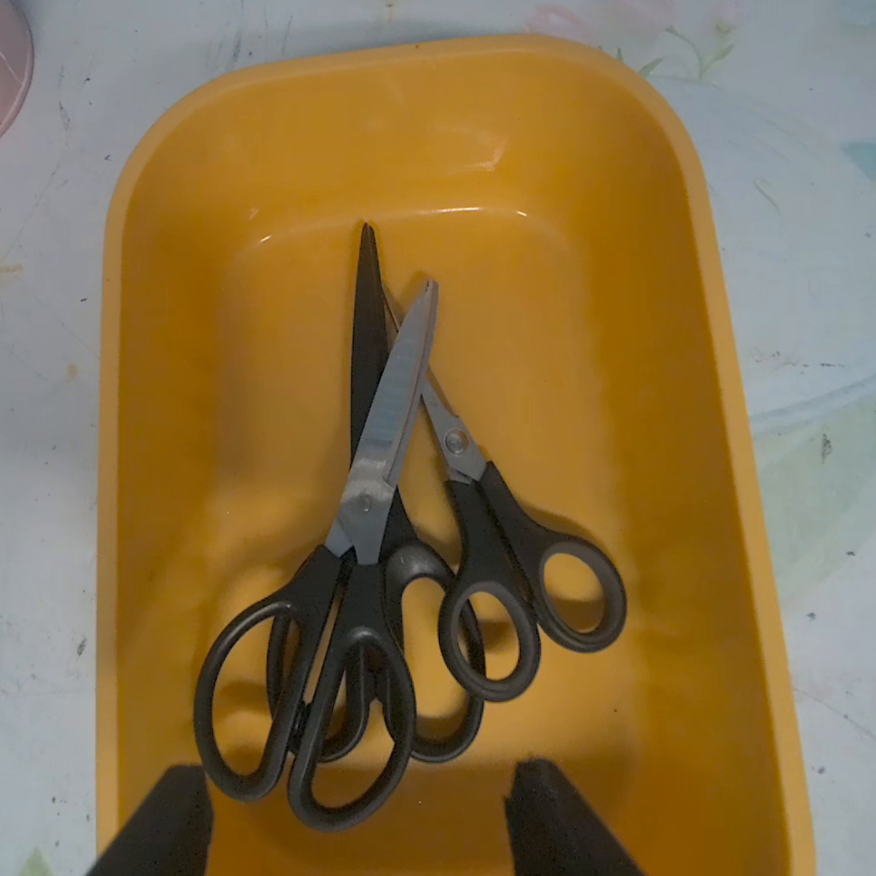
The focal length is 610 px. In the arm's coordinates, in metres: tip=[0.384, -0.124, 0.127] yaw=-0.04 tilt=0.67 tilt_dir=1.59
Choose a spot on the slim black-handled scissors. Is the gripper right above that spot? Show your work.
Slim black-handled scissors: at (344, 566)
Spot straight below the gripper: (375, 654)
Gap right in the image ~ -0.010 m
Gap up in the image ~ 0.025 m
Image right, in the arm's axes = (cos(yaw), sin(yaw)) = (cos(-0.04), sin(-0.04)) = (0.999, -0.040)
Image up, in the arm's axes = (-sin(yaw), cos(yaw)) = (0.040, 0.999)
Move = gap right * image right + gap up * image up = -0.010 * (0.999, -0.040) + 0.025 * (0.040, 0.999) = (-0.009, 0.025) m
Goal = tip + move = (0.384, -0.124) + (-0.009, 0.025) = (0.375, -0.099) m
Length of the move = sqrt((-0.009)**2 + 0.025**2) = 0.027 m
Lined up (within 0.02 m)? 0.027 >= 0.02, so no
